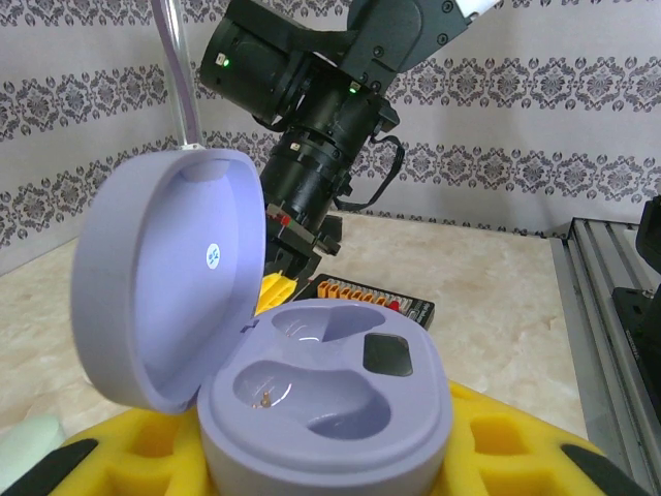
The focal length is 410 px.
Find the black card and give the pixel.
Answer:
[374, 303]

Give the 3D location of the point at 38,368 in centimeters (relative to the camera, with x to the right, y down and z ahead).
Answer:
(-28.0, 11.5, 39.5)

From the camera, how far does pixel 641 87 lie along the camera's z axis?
54.6cm

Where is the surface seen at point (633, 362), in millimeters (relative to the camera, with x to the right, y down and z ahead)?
(288, 103, 373)

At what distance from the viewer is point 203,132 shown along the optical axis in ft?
2.774

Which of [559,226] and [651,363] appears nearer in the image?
[651,363]

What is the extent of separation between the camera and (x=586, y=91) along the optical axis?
1.872 ft

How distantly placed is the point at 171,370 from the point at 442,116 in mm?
671

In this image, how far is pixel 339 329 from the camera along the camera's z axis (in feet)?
0.311

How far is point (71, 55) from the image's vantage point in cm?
60.6

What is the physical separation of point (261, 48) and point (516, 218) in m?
0.561

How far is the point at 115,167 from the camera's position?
707 millimetres

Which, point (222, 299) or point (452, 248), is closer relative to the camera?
point (222, 299)

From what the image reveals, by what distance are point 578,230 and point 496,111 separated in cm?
22.3

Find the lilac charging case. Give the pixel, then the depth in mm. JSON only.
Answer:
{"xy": [320, 413], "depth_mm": 67}

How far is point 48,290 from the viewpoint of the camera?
518mm

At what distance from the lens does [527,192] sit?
660 millimetres

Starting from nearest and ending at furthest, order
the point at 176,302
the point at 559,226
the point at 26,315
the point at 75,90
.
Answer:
the point at 176,302 → the point at 26,315 → the point at 75,90 → the point at 559,226

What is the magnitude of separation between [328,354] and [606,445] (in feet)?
1.138
